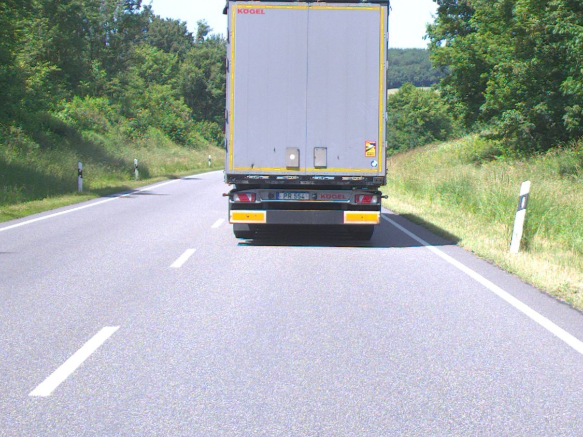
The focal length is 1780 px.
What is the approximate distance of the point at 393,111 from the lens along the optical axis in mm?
26892

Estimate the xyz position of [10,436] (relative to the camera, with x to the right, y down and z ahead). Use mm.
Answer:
(-1499, 1155, 9552)

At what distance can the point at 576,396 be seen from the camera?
36.6 ft

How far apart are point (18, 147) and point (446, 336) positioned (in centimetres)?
5945

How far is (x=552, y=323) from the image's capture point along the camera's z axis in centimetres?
1587

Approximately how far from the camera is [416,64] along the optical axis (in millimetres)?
26912

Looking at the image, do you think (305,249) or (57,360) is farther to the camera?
(305,249)

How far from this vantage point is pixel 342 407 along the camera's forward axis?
424 inches

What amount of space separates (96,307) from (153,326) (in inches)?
73.7

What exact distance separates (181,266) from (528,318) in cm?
779

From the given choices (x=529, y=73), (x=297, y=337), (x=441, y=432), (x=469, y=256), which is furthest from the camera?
(x=529, y=73)

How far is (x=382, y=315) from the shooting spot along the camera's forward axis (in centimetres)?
1669

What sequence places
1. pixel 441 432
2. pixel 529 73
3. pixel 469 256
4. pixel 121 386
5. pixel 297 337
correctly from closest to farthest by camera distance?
pixel 441 432, pixel 121 386, pixel 297 337, pixel 469 256, pixel 529 73

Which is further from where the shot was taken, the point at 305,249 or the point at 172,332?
the point at 305,249

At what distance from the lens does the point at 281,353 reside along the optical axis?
13482 millimetres

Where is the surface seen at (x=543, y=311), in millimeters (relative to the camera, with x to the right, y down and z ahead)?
(2428, 894, 17102)

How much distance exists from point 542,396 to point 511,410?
710 millimetres

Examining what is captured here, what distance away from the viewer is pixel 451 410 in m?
10.5

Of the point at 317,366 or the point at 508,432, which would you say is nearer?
the point at 508,432

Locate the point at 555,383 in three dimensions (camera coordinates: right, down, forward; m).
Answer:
(1.75, 1.09, 11.78)

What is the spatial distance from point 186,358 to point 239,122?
45.5 ft

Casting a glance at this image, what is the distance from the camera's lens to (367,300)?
18384 millimetres

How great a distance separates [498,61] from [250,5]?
49.3 metres
